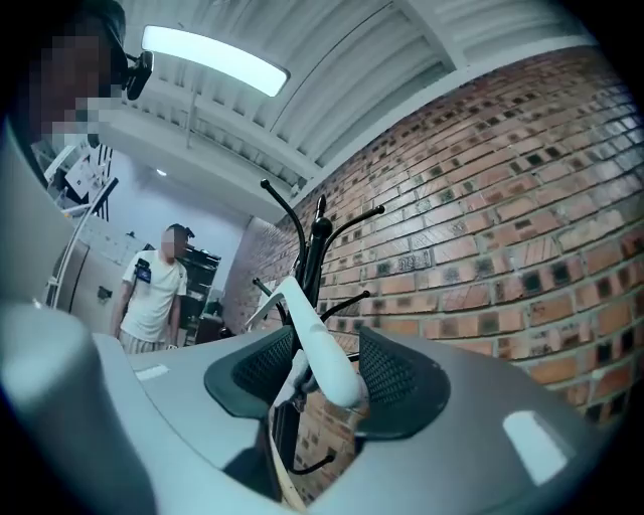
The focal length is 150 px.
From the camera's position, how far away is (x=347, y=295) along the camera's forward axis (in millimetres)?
547

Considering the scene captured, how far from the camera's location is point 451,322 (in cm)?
26.7

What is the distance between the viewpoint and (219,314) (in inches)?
133.45

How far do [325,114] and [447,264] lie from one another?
1.445 metres

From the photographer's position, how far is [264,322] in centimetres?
104.9

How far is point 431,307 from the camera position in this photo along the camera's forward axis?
0.317m

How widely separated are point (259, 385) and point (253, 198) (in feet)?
5.770

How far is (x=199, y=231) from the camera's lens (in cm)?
481.7

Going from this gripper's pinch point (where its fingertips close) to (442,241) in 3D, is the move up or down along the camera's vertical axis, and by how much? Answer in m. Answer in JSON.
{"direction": "up", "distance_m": 0.089}

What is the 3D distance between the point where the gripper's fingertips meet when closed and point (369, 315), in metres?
0.394

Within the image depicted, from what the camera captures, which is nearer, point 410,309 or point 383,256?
point 410,309

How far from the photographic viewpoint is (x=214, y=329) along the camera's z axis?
226.5 cm

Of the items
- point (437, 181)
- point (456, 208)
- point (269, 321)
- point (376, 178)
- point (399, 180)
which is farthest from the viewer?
point (269, 321)

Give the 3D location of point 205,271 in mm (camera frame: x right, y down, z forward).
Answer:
(-4433, 598, 4838)

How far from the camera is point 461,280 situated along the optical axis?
28.2 cm

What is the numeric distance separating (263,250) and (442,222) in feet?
6.156

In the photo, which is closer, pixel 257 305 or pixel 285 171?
pixel 257 305

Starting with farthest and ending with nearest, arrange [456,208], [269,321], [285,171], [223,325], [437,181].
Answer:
[223,325] → [285,171] → [269,321] → [437,181] → [456,208]

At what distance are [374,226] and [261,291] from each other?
1.211 meters

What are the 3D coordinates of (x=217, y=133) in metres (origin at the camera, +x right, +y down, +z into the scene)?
(-1.126, -1.298, 1.150)

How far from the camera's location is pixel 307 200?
4.149 ft

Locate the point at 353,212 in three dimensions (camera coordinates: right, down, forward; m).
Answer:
(0.142, -0.203, 0.699)

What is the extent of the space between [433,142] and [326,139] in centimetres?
109.5

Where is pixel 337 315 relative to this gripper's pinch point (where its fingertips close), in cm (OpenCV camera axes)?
(5.9, 17.3, 43.9)

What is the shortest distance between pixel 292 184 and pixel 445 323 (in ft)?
6.404

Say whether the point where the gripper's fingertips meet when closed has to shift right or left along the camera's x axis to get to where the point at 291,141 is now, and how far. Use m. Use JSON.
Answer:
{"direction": "left", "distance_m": 0.315}

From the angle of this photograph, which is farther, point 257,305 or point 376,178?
point 257,305
